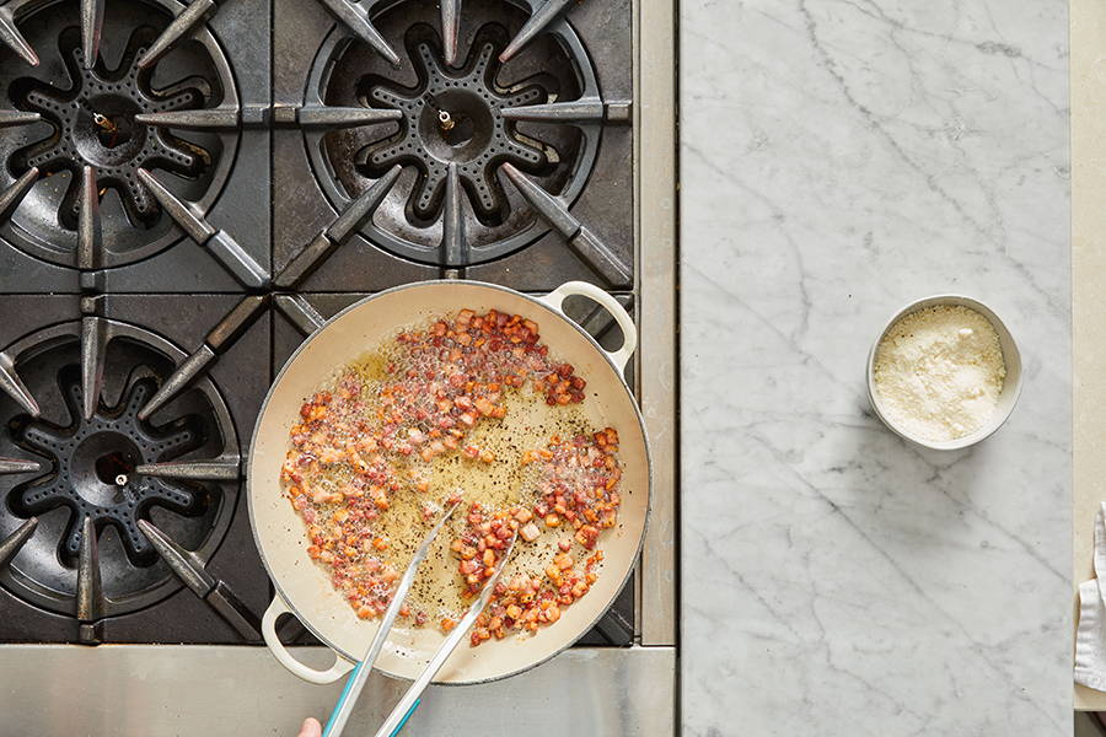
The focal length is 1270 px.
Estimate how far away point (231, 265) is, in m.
1.040
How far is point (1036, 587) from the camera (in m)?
1.051
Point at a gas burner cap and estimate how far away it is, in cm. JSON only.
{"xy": [457, 129], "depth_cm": 106.8}
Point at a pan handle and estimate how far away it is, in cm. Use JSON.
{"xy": [608, 307], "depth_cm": 99.4}
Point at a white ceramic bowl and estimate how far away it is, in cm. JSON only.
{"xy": [1007, 386], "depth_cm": 100.8}
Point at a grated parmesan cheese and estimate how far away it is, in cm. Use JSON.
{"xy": [939, 372], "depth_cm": 101.2}
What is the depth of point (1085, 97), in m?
1.058
